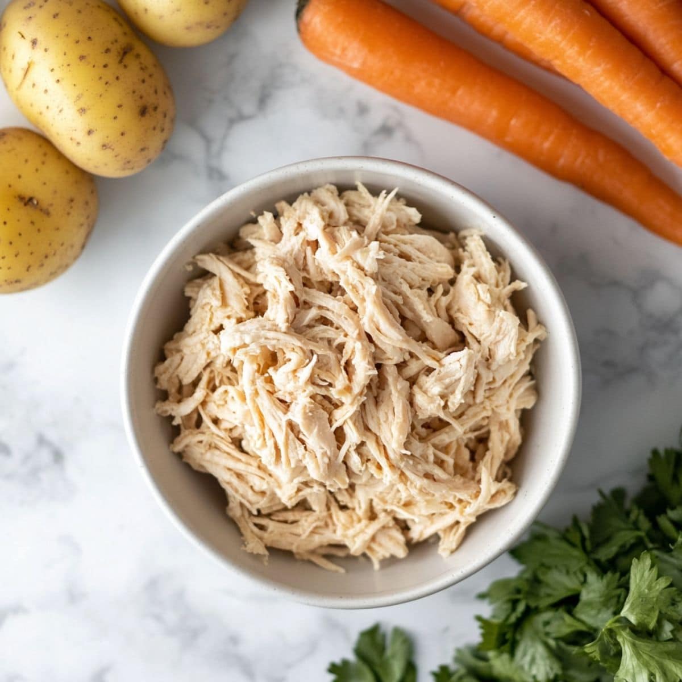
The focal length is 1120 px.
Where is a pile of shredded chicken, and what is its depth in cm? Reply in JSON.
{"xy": [352, 378], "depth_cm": 36.1}
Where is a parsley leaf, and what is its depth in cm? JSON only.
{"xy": [645, 593], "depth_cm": 37.3}
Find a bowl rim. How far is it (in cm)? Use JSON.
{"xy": [440, 187], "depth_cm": 36.5}
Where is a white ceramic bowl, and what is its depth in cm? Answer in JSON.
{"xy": [207, 494], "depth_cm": 39.6}
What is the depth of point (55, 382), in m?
0.43
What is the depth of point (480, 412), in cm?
37.6
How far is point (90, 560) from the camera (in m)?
0.43
